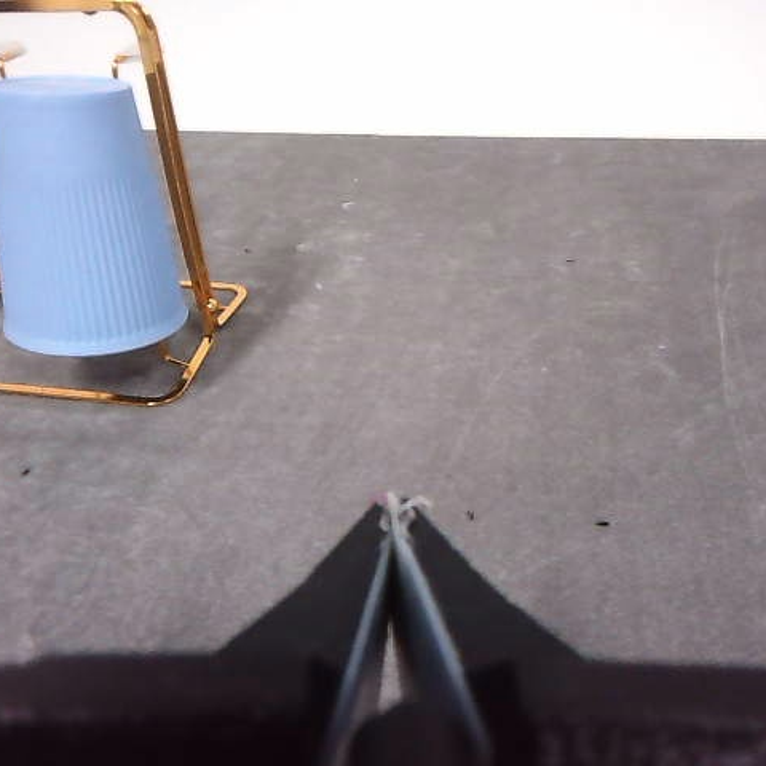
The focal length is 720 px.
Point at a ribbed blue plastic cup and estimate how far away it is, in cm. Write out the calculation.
Location: (88, 267)
Opposite edges: (76, 76), (98, 355)
Apparent size = √((98 - 76)² + (355 - 76)²) = 280 px
Real size ≈ 11.5 cm
Distance = focal length × real size / apparent size = 720 × 11.5 / 280 = 29.6 cm
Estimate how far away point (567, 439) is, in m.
0.330
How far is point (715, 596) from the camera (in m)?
0.257
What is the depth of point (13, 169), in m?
0.289
